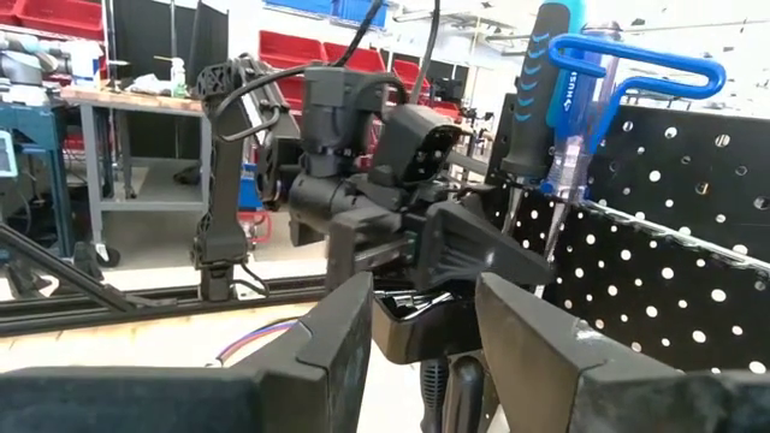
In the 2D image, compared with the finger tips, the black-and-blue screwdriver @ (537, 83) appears higher.
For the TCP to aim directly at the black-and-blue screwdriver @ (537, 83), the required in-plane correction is 9.2 cm to the right and 4.9 cm up.
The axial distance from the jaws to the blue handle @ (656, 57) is 14.4 cm.
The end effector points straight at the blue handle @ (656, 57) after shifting 14.5 cm to the right and 6.5 cm up.
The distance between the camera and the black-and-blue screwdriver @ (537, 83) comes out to 26.4 cm.
